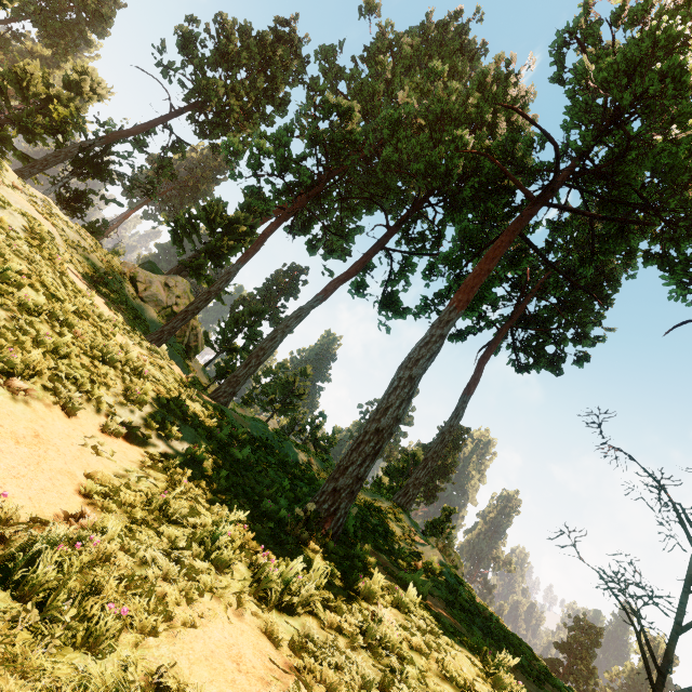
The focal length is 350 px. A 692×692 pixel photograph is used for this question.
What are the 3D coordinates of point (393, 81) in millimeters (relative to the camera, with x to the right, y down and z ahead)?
(5480, -30801, 40312)

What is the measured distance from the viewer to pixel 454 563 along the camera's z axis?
991 inches

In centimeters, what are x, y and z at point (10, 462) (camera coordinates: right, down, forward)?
(-404, 140, 417)

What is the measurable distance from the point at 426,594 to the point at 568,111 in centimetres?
1803

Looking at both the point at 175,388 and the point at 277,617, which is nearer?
the point at 277,617

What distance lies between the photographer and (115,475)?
5543mm

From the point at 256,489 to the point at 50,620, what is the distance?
7218 millimetres

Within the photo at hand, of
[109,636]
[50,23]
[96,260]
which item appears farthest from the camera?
[50,23]

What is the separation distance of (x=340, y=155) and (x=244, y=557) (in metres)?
22.7

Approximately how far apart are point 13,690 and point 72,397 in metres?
5.59

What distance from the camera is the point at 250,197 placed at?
3069cm

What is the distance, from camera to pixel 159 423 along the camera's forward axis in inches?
332

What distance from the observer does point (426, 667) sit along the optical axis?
456 cm

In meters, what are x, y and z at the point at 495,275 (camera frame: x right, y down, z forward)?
(10.98, -5.19, 25.36)

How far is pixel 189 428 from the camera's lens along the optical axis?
9.10 metres

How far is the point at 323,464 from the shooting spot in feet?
59.5

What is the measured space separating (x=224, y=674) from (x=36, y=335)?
23.1 feet

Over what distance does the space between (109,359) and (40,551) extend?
21.7ft

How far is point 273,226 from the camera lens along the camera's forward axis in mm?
18719

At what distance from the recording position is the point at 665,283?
14.1 meters

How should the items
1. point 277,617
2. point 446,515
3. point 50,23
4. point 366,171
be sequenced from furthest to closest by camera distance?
point 50,23, point 446,515, point 366,171, point 277,617

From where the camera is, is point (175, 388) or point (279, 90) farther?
point (279, 90)

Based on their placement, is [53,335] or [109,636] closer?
[109,636]
